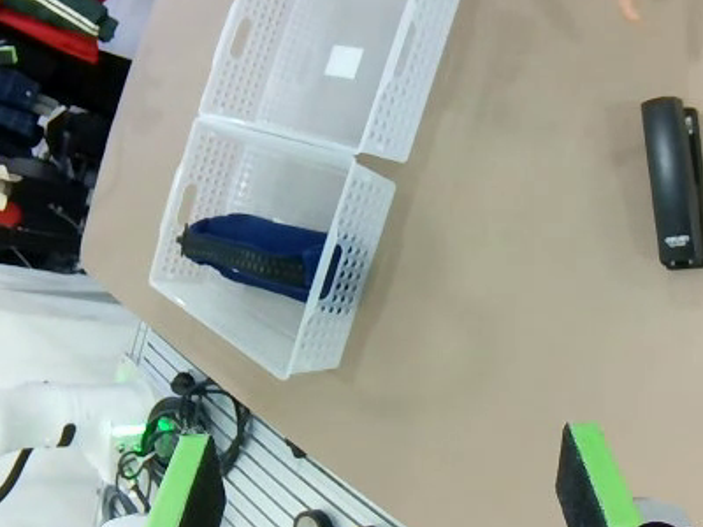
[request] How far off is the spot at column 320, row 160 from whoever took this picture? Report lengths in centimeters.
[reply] Depth: 66.4 cm.
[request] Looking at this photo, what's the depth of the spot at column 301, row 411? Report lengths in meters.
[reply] 0.659 m, roughly.
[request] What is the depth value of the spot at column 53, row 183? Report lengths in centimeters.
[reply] About 285.7 cm.
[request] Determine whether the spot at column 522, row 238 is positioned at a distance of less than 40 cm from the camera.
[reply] No
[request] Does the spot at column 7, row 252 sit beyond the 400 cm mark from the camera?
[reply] No
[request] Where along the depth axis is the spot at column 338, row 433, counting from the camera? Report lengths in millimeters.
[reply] That's 621 mm.
